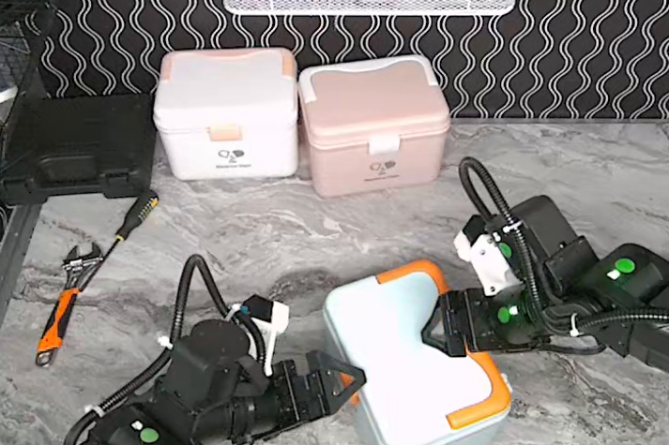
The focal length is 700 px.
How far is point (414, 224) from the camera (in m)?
1.094
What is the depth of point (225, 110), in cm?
105.2
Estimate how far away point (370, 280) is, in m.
0.852
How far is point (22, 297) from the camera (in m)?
1.015
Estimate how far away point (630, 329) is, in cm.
53.9
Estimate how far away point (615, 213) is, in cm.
112.1
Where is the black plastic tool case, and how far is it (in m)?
(72, 142), 1.197 m
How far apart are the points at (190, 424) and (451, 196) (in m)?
0.630
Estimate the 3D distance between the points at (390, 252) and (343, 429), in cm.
28.5
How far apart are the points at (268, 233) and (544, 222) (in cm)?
55.1
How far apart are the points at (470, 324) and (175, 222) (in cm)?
56.6
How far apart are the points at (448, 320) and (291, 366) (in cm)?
16.6
